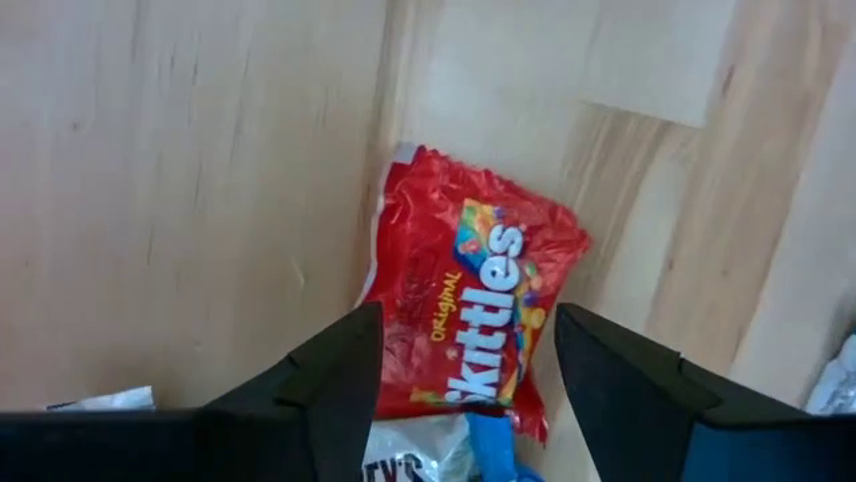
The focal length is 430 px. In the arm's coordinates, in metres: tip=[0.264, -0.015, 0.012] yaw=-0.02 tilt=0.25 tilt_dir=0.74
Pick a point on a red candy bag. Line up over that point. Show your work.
Red candy bag: at (471, 319)
Going straight down, the gripper lands at: (465, 312)
Gap right in the picture ≈ 0.002 m
Gap up in the picture ≈ -0.002 m
Picture right, in the arm's axes = (cos(yaw), sin(yaw)) = (cos(-0.02), sin(-0.02)) = (1.000, -0.020)
Picture up, in the arm's axes = (-sin(yaw), cos(yaw)) = (0.020, 1.000)
Move = gap right × picture right + gap up × picture up = 0.002 × (1.000, -0.020) + (-0.002) × (0.020, 1.000) = (0.002, -0.002) m
Target = tip + move = (0.264, -0.015) + (0.002, -0.002) = (0.266, -0.017) m
Length of the move = √(0.002² + (-0.002)²) = 0.003 m
Already lined up (within 0.02 m)? 0.003 < 0.02, so yes
